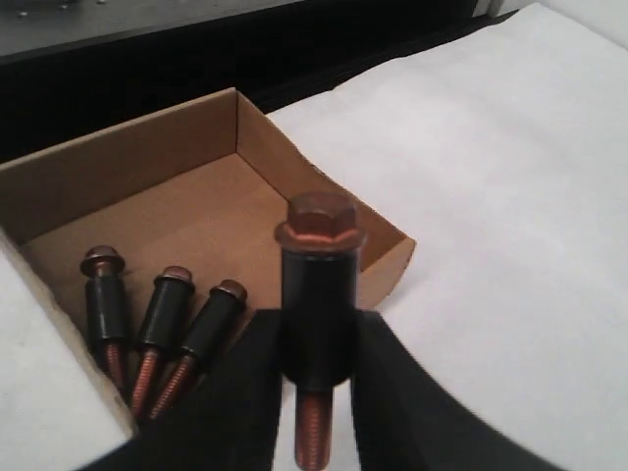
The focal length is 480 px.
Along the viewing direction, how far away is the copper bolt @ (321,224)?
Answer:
10.1 centimeters.
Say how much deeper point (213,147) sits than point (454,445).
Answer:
23.7 centimeters.
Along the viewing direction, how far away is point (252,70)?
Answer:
37.5 centimeters.
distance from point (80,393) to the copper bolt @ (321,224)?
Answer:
16.4 centimeters.
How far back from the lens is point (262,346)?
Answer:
9.5 centimeters.
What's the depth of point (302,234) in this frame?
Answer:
10.3 centimeters.
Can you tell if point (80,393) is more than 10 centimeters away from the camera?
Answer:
Yep.
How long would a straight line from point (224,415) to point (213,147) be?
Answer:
24.6 centimeters.
